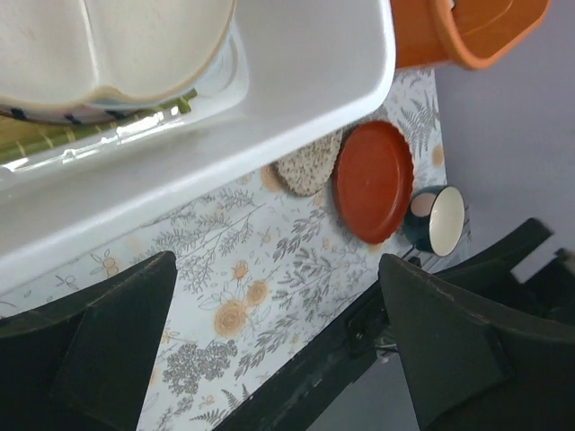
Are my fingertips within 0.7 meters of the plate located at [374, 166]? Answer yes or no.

yes

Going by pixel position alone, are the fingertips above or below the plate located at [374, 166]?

below

